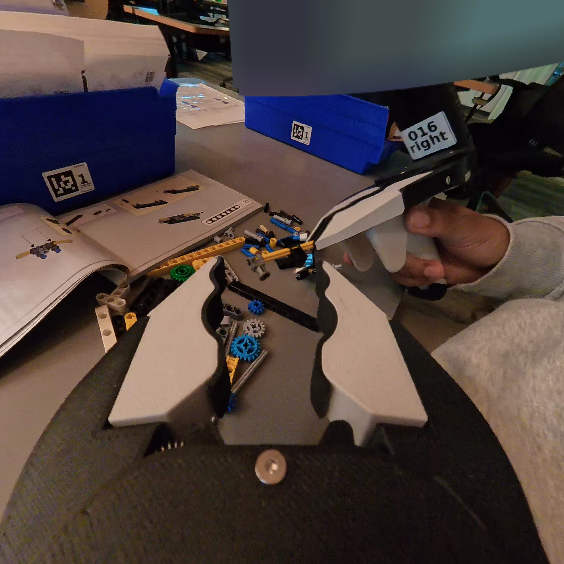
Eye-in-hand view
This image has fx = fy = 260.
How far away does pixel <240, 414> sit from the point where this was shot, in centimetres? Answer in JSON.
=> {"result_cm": 16.5}
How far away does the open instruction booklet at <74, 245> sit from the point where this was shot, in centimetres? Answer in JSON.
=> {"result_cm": 19.7}
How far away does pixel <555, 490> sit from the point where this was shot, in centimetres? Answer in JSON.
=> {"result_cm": 12.2}
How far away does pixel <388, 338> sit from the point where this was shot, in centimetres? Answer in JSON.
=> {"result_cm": 8.5}
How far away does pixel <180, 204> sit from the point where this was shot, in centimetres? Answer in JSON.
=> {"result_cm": 30.6}
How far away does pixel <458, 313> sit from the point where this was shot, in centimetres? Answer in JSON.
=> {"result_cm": 27.2}
